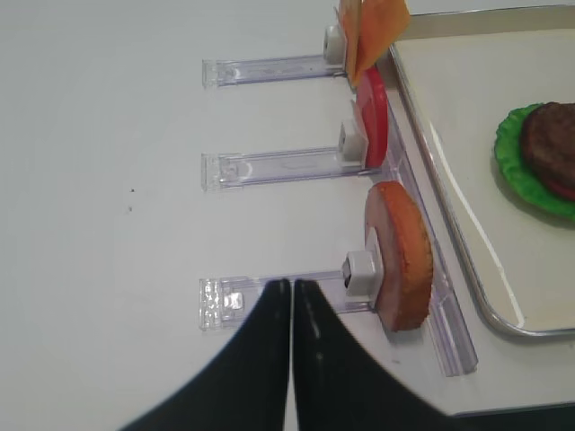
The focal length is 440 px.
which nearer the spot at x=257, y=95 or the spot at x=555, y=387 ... The spot at x=555, y=387
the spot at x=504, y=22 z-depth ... 47.3 cm
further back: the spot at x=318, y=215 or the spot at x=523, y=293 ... The spot at x=318, y=215
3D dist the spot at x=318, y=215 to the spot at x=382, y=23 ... 17.4 cm
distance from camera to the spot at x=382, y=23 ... 38.1 cm
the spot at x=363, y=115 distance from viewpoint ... 36.8 cm
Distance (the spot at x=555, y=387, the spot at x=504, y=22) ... 36.8 cm
